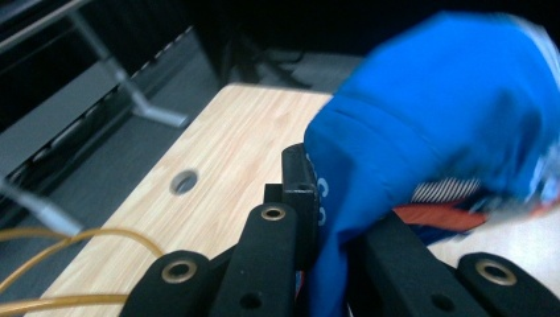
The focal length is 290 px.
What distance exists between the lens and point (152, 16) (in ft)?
7.01

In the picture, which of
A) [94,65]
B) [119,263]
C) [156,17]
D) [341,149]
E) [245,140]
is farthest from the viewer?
[156,17]

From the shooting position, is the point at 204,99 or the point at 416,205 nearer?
the point at 416,205

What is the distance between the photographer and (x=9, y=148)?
4.273 ft

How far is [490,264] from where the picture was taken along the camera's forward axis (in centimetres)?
5.6

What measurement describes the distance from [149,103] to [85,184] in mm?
633

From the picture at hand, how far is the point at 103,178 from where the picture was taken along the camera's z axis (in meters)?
1.51

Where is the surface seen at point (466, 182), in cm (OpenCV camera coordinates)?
(5.5, 0.7, 8.4)

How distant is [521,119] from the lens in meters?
0.08

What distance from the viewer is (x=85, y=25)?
1.38 meters

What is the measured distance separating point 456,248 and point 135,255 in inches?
16.10

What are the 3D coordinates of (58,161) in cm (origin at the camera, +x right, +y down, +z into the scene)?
(-135.0, 1.8, 173.4)

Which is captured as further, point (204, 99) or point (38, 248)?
point (204, 99)

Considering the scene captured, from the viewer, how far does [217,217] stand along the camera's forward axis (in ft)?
1.35

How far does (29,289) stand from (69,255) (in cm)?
17.2

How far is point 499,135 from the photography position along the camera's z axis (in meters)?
0.08

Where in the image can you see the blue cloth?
(429, 119)
